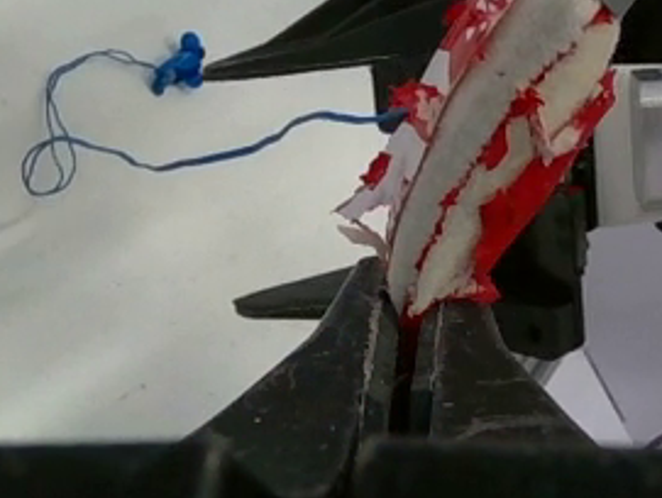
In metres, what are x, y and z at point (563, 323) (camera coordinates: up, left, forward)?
(-0.026, -0.083, 0.338)

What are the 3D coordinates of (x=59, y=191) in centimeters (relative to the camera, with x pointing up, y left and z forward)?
(3.0, 13.7, 51.2)

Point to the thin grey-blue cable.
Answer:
(221,155)

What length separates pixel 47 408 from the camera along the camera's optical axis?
1.541 feet

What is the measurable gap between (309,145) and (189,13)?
12.0 cm

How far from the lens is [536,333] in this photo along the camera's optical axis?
346 millimetres

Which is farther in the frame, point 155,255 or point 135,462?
point 155,255

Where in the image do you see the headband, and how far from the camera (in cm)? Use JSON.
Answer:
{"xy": [489, 130], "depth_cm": 11.0}

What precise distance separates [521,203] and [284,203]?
1.719 feet

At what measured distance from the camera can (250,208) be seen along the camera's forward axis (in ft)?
2.004

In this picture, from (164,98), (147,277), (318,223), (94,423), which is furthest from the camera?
(318,223)

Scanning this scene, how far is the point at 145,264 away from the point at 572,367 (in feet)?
1.438

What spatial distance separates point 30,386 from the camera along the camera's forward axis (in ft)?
1.533

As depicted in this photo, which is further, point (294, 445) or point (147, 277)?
point (147, 277)

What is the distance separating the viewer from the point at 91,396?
19.20 inches

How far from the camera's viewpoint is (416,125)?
0.117 m

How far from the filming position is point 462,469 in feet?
0.114

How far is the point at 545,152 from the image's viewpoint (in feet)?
0.367

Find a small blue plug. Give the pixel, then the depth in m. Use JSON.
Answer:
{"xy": [179, 59], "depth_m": 0.593}

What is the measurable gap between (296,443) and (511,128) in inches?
1.87
